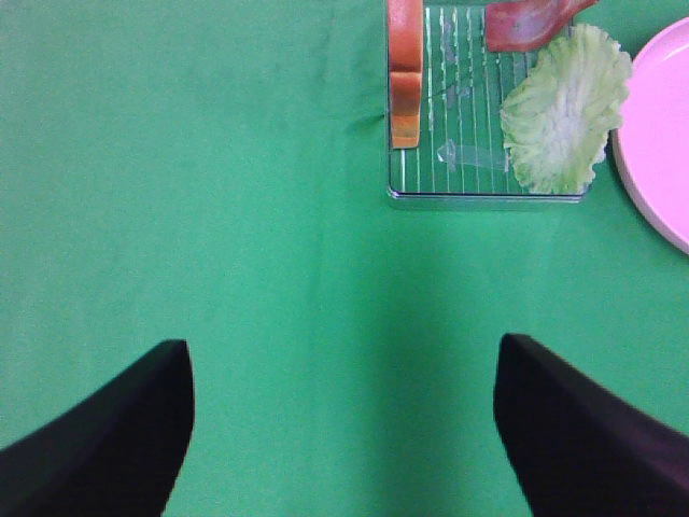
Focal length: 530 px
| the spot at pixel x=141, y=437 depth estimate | 9.2 cm. |
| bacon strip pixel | x=528, y=24 |
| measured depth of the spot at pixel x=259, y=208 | 39.3 cm. |
